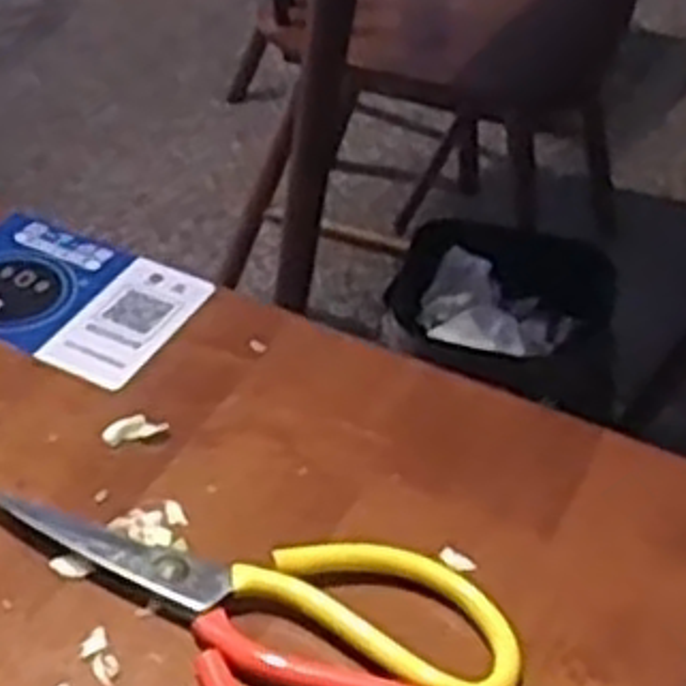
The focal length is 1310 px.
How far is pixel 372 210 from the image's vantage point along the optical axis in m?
2.15

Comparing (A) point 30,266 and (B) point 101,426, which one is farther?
(A) point 30,266

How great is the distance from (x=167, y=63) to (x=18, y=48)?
320 millimetres

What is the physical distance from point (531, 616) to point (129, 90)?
2.13 meters

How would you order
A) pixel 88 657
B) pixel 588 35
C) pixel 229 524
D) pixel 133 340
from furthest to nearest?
pixel 588 35 > pixel 133 340 > pixel 229 524 > pixel 88 657

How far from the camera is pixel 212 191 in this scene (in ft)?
7.23

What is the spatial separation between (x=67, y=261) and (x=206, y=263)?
4.495 feet

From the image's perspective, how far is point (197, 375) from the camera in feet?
1.95

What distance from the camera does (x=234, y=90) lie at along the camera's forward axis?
7.706 feet

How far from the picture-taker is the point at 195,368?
59.8cm

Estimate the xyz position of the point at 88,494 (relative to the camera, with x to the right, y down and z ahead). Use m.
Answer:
(-0.105, 0.063, 0.535)

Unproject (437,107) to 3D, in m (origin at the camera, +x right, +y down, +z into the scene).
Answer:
(0.149, -0.378, 2.113)

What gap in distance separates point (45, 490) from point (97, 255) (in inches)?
6.31

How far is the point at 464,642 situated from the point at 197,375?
179 millimetres

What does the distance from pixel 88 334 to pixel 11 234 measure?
8.9 cm

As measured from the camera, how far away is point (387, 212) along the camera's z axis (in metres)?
2.14

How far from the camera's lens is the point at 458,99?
77.89 inches

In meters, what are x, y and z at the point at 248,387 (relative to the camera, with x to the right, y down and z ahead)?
(-0.043, 0.020, 0.590)

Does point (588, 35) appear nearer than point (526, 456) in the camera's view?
No

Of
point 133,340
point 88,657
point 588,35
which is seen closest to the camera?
point 88,657

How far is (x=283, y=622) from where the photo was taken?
0.49 meters

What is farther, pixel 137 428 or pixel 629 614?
pixel 137 428

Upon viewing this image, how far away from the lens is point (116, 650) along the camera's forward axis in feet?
1.55
